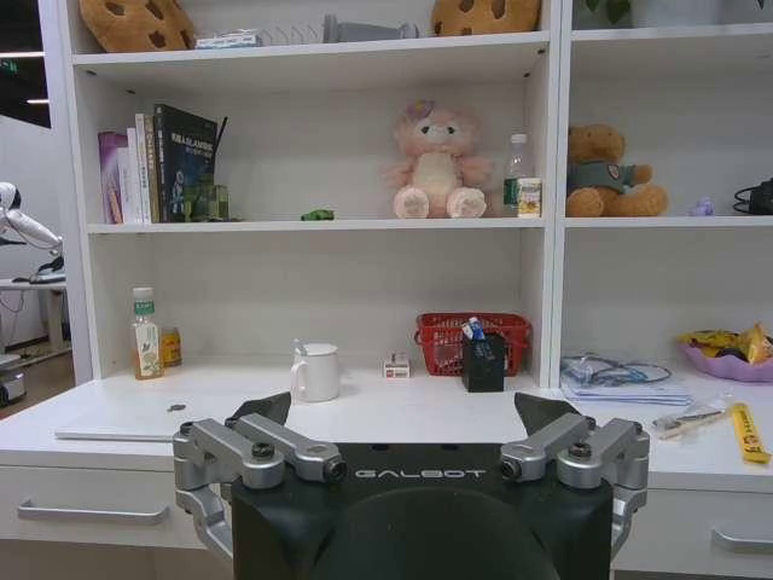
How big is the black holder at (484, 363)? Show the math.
Actual span ≈ 10.4 cm
Edge pixels: (484, 341), (484, 392)
Apparent span = 392 − 341 = 51 px
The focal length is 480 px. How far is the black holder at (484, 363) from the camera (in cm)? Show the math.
Depth = focal length × actual span / apparent span = 480 × 10.4 / 51 = 97.9 cm
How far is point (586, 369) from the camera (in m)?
0.949
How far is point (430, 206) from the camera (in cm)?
102.8
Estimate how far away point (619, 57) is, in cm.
95.5
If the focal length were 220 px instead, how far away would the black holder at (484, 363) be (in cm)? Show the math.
Depth = focal length × actual span / apparent span = 220 × 10.4 / 51 = 44.9 cm
